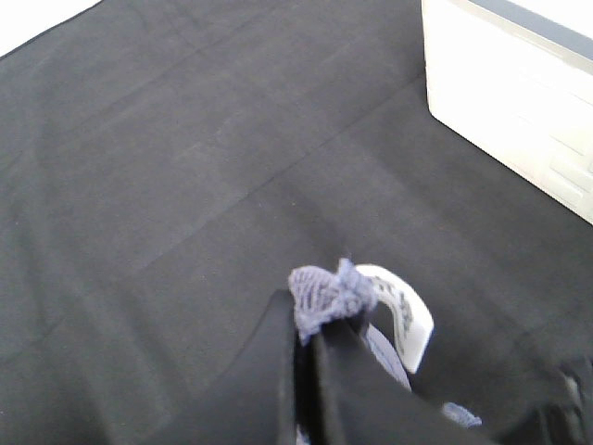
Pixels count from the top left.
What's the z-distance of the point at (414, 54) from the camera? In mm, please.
634
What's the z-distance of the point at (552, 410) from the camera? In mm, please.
383
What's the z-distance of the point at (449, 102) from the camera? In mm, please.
516
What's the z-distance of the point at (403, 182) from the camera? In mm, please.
532
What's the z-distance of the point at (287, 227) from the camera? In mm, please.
533
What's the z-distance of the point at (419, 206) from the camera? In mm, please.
510
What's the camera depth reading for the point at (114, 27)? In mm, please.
831
